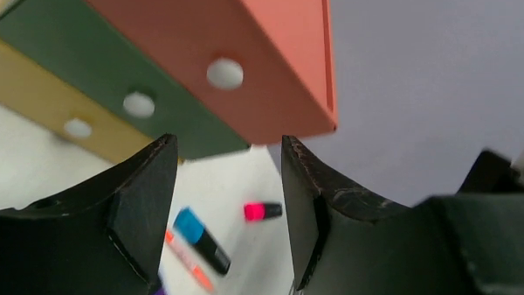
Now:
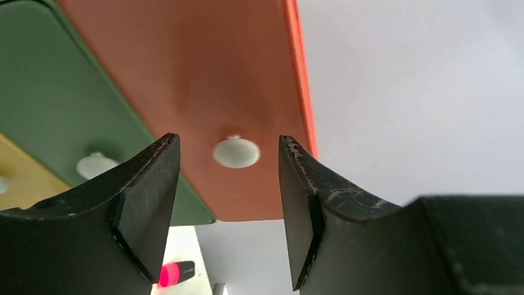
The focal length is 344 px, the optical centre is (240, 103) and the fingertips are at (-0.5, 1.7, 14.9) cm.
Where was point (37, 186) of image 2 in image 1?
[108, 127]
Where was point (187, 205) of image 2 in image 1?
[217, 132]
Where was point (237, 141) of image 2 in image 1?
[221, 63]
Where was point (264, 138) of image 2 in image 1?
[242, 57]
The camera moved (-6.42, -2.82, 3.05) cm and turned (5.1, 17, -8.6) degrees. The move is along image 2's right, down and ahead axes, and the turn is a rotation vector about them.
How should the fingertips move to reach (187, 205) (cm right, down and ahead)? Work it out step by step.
In image 1: (217, 132)
Lens distortion: small
Corrected for the turn = (217, 132) rotated by (-5.1, -17, 8.6) degrees = (102, 154)
Disparity in x = 102 - 187 = -85 px
Pixels from centre = 102 - 240 = -138 px
Depth = (focal length * move right - pixels from centre * move ahead) / disparity = (344 * (-6.42) - (-138) * 3.05) / (-85) = (-2208.48 - (-420.9)) / (-85) = -1787.58 / (-85) = 21.0 cm
Right of the camera = (x - centre x) * depth / focal length = (187 - 240) * 21.0 / 344 = -3.2 cm
Down from the camera = (y - centre y) * depth / focal length = (205 - 103) * 21.0 / 344 = 6.2 cm
Offset = (right, down, depth) - fingertips = (-3.2, 6.2, 21.0) - (-0.5, 1.7, 14.9) = (-2.7, 4.5, 6.1) cm
Is that point where the fingertips would close? no
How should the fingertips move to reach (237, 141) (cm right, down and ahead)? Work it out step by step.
In image 1: (221, 63)
Lens distortion: small
Corrected for the turn = (221, 63) rotated by (-5.1, -17, 8.6) degrees = (119, 82)
Disparity in x = 119 - 237 = -118 px
Pixels from centre = 119 - 240 = -121 px
Depth = (focal length * move right - pixels from centre * move ahead) / disparity = (344 * (-6.42) - (-121) * 3.05) / (-118) = (-2208.48 - (-369.05)) / (-118) = -1839.43 / (-118) = 15.6 cm
Right of the camera = (x - centre x) * depth / focal length = (237 - 240) * 15.6 / 344 = -0.1 cm
Down from the camera = (y - centre y) * depth / focal length = (141 - 103) * 15.6 / 344 = 1.7 cm
Offset = (right, down, depth) - fingertips = (-0.1, 1.7, 15.6) - (-0.5, 1.7, 14.9) = (0.4, 0.0, 0.7) cm
Is that point where the fingertips would close? yes
